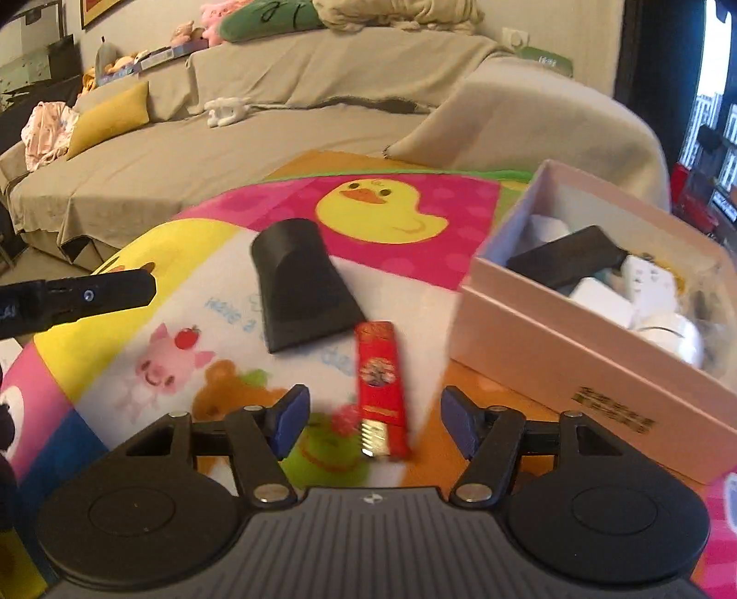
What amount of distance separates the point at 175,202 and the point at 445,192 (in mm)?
511

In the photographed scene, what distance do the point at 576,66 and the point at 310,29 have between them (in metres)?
0.768

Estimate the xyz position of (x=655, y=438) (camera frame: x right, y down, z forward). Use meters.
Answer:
(0.140, 0.062, 0.118)

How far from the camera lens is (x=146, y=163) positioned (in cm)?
68.8

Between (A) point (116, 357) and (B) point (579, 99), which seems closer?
(A) point (116, 357)

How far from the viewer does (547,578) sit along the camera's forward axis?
0.034 m

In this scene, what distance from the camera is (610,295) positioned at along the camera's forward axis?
0.184 m

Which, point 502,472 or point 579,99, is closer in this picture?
point 502,472

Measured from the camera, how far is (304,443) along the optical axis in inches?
5.82

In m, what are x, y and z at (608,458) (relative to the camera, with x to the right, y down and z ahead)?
(0.052, 0.032, 0.058)

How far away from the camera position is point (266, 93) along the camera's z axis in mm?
937

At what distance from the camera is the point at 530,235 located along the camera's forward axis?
0.788 feet

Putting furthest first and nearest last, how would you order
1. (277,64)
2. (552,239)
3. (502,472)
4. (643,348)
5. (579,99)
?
(277,64) > (579,99) > (552,239) > (643,348) > (502,472)

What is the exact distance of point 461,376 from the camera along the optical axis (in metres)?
0.175

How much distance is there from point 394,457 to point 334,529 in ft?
0.327

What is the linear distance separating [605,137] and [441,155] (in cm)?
20.2

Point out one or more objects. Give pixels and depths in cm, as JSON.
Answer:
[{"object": "white toy", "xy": [225, 110], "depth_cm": 79.7}, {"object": "flat red packet", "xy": [382, 387], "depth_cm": 16.0}, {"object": "black wedge-shaped nozzle", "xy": [302, 285], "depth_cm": 18.3}, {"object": "open pink box", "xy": [594, 363], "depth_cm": 12.3}, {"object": "yellow cushion", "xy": [110, 119], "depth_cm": 95.2}, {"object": "beige covered sofa", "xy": [285, 138], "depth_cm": 66.6}]

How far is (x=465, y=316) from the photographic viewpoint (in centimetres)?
15.5
